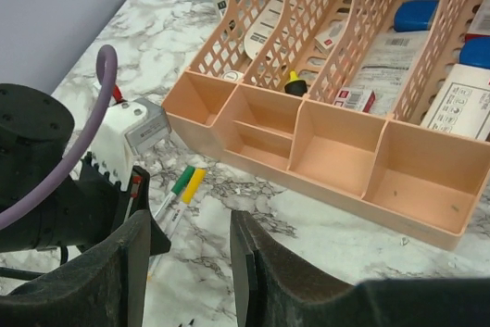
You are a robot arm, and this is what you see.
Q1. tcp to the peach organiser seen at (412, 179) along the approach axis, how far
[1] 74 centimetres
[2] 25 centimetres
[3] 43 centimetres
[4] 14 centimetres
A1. [4]

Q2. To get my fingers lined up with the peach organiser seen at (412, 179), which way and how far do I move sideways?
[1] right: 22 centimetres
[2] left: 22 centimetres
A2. [1]

